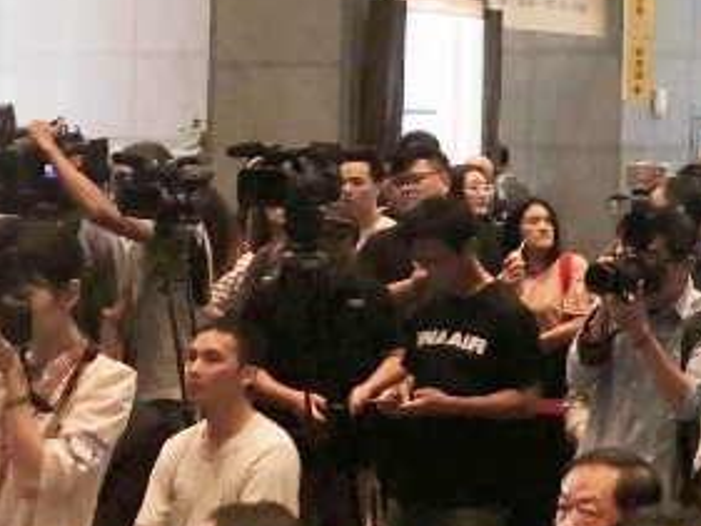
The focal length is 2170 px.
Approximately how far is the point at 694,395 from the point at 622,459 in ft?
5.25

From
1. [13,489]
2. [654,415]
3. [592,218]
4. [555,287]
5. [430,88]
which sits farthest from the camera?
[592,218]

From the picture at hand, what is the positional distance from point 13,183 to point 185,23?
6680 millimetres

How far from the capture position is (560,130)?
12.7 meters

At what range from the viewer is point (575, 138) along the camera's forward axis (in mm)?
12703

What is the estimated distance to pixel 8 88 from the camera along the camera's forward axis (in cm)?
1309

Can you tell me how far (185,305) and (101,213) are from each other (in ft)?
1.91

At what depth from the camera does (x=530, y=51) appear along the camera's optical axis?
12.8 meters

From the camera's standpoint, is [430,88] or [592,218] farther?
[592,218]

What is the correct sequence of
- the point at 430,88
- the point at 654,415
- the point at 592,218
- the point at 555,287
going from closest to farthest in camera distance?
the point at 654,415
the point at 555,287
the point at 430,88
the point at 592,218

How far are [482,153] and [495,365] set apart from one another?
4689 millimetres

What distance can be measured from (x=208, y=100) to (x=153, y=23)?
78.2 inches

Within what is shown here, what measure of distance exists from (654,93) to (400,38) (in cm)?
360

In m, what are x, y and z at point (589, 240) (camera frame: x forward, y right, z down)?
(12.64, 1.40, -0.13)

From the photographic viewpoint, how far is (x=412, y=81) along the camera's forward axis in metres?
9.84

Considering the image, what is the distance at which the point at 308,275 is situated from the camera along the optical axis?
5810 mm

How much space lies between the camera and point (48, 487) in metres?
4.33

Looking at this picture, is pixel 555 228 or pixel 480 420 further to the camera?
pixel 555 228

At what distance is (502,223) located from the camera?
8.10 meters

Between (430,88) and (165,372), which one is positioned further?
(430,88)

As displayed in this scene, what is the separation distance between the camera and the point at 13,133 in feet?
19.8

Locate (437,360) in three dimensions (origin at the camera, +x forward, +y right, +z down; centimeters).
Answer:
(586, 24, 26)

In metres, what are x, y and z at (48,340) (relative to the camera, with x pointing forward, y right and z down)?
(4.58, -0.62, 0.16)
